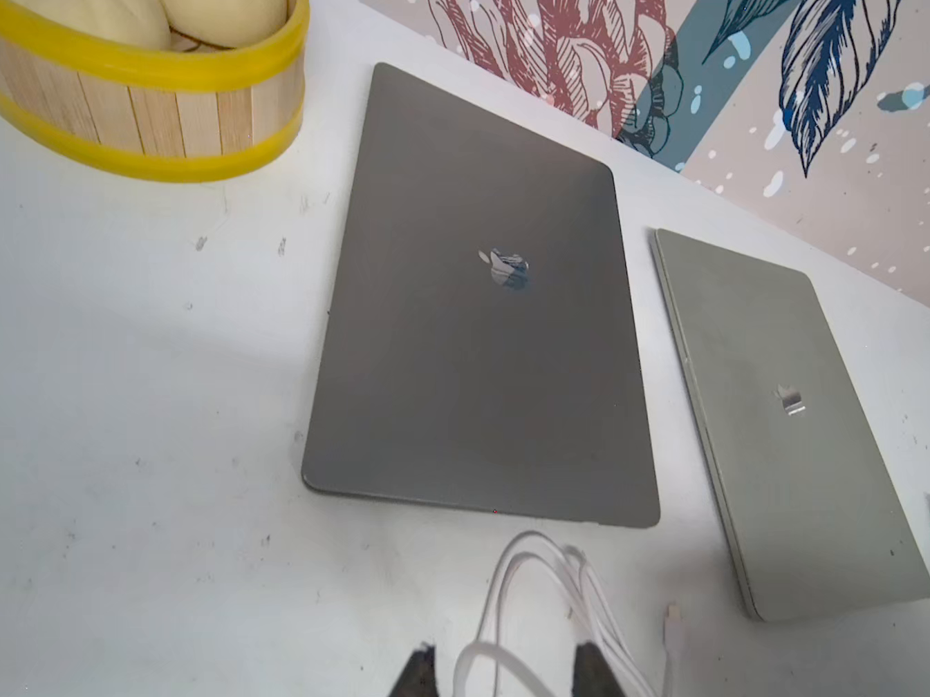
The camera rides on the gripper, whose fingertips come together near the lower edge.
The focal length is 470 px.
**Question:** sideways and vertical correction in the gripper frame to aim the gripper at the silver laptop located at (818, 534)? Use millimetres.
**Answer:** Right 234 mm; down 147 mm

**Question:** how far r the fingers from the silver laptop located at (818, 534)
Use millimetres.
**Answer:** 343 mm

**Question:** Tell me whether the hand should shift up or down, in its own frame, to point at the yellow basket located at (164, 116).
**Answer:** Up

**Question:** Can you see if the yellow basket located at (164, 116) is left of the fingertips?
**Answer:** Yes

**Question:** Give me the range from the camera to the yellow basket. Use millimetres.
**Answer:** 225 mm

